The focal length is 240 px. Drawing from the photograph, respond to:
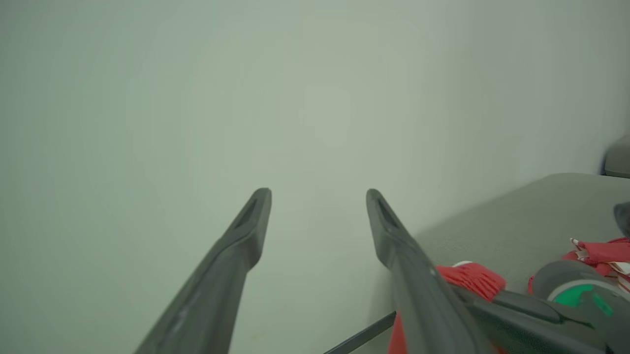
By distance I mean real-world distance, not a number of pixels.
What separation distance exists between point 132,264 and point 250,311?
275 mm

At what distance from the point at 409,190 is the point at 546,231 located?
34.0cm

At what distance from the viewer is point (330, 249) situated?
631 millimetres

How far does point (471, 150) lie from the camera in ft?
2.56

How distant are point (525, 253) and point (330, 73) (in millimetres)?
582

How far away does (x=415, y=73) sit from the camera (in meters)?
0.61

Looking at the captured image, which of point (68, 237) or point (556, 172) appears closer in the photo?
point (68, 237)

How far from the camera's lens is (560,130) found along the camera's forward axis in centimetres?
105.5

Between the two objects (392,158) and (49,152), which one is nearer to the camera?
(49,152)

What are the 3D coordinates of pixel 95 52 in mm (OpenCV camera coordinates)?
(-337, -208, 343)

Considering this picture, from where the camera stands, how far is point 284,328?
24.45 inches

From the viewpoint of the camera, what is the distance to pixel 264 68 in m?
0.46

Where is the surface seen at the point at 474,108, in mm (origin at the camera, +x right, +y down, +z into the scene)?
(499, -253, 741)

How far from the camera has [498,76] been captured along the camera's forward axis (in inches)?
29.84

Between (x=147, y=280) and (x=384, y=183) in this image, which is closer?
(x=147, y=280)

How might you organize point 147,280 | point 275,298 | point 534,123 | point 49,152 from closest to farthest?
point 49,152 < point 147,280 < point 275,298 < point 534,123

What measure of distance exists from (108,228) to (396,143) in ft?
2.16

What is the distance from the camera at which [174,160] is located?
431 mm

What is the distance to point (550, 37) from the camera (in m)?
0.85

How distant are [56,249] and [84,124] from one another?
218 mm

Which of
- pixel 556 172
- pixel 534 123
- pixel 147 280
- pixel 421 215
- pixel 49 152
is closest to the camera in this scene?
pixel 49 152

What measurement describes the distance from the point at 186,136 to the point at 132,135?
0.08m

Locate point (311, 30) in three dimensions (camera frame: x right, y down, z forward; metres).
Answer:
(-0.008, -0.319, 0.476)
